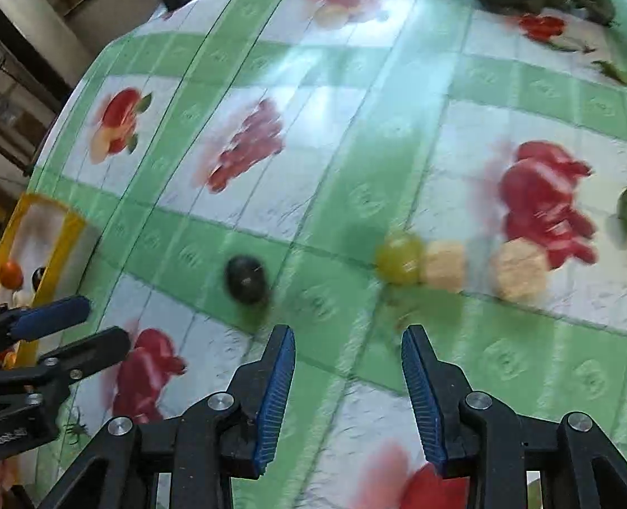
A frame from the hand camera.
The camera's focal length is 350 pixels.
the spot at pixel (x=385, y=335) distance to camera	17.0 centimeters
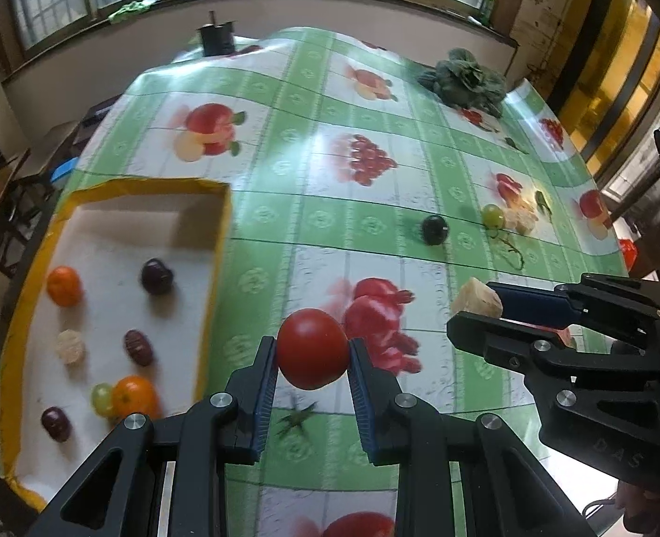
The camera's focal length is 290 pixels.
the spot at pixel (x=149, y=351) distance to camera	17.5 centimeters
